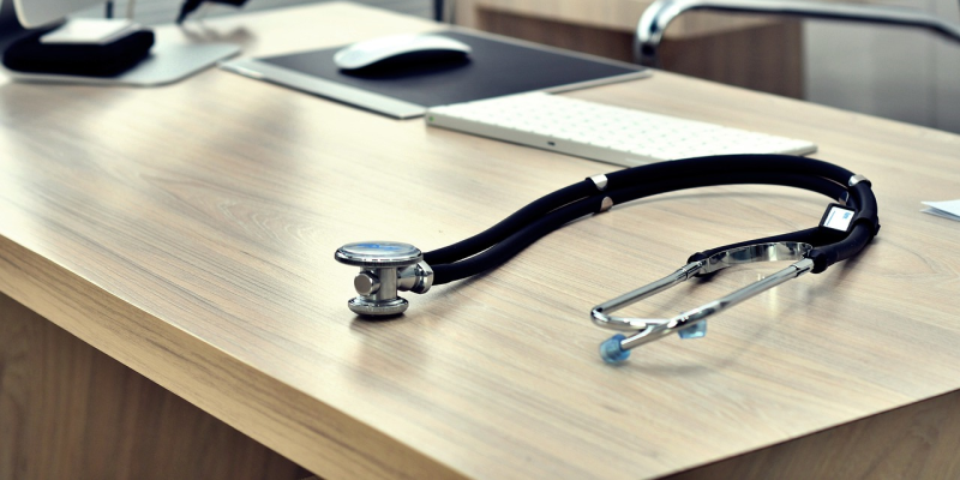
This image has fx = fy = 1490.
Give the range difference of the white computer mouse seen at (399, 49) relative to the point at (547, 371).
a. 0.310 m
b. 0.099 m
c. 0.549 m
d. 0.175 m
c
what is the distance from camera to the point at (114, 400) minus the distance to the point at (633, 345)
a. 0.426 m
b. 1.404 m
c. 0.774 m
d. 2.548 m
a
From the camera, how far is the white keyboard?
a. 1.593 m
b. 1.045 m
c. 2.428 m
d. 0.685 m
b
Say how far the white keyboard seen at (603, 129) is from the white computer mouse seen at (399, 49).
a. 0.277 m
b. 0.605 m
a
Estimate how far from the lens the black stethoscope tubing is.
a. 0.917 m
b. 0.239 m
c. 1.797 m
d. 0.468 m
a
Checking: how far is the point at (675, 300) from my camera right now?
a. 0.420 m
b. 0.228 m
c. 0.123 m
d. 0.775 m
d
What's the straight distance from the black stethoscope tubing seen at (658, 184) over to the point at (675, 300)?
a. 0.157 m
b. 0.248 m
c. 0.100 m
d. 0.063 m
a
